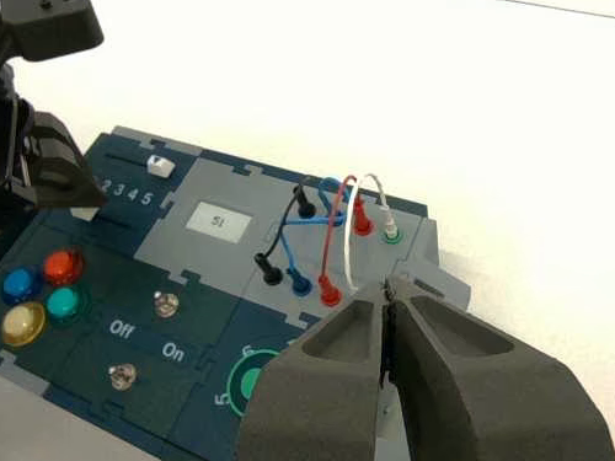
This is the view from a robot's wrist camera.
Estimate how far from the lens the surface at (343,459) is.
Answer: 71 mm
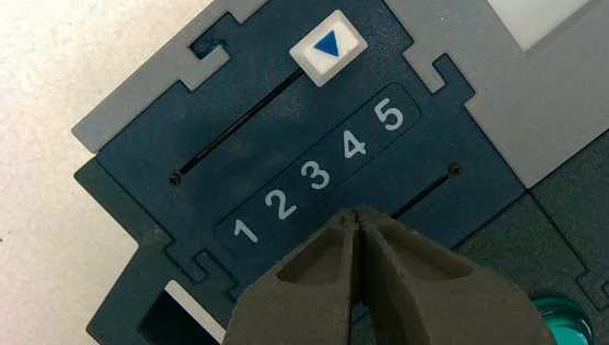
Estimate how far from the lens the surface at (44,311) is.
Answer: 266 mm
